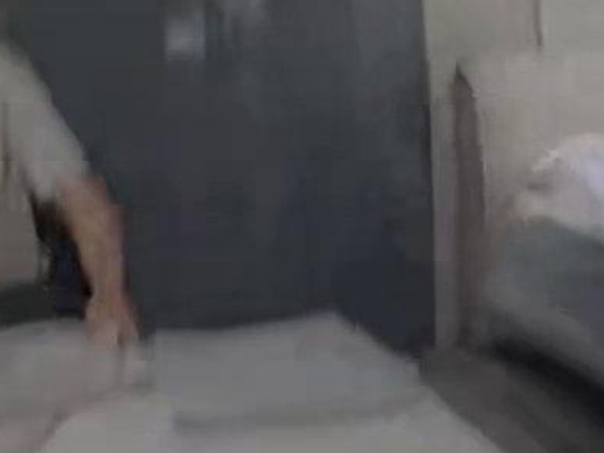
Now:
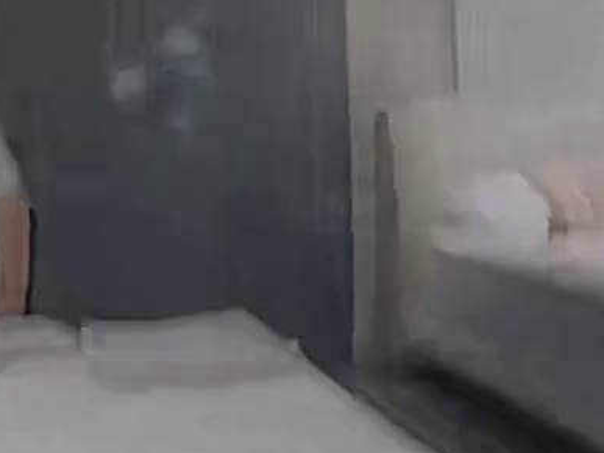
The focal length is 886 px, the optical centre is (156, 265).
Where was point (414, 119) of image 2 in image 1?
[494, 74]
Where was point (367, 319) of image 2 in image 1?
[450, 295]
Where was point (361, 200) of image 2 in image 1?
[441, 164]
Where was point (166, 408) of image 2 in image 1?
out of view
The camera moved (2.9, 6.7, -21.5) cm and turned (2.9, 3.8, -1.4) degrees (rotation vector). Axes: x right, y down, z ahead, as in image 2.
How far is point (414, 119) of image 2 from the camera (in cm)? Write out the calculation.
In image 1: (494, 74)
Lens distortion: too large to triangulate
Estimated depth ≈ 298.0 cm
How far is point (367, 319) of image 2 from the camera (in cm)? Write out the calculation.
In image 1: (450, 295)
Lens distortion: too large to triangulate
Estimated depth ≈ 325.7 cm
